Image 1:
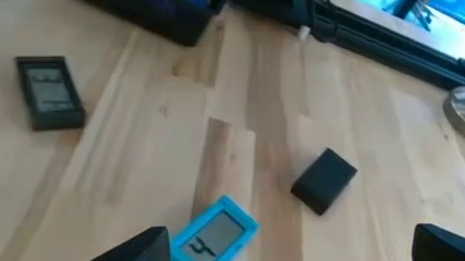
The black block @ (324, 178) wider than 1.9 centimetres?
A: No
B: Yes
B
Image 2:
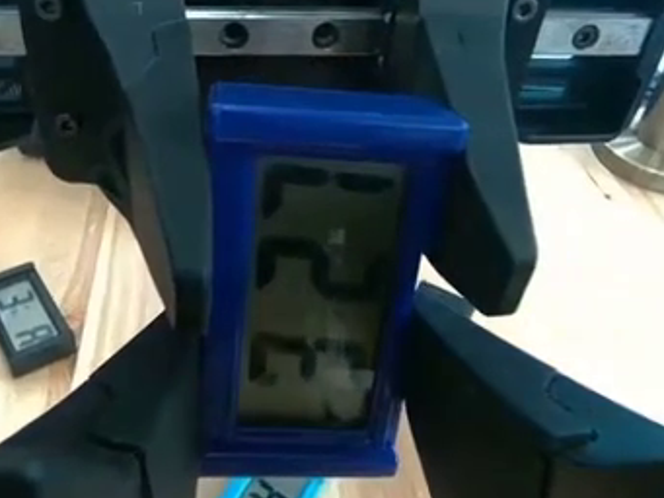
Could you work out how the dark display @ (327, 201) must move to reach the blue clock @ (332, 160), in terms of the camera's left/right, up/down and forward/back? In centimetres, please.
right by 0.0 centimetres, then up by 0.5 centimetres, then back by 0.2 centimetres
